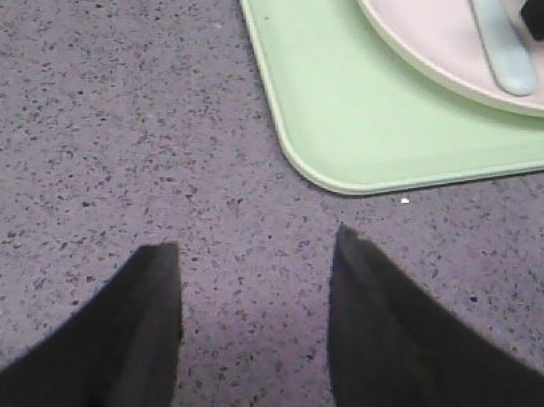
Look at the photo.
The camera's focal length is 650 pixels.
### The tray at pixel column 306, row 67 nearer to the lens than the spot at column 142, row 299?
no

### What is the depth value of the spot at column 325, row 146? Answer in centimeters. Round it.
32 cm

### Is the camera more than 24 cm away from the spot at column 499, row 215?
yes

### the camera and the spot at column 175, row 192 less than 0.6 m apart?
yes

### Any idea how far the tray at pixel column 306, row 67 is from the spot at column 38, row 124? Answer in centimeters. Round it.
14 cm

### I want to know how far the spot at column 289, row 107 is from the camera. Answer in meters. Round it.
0.32 m

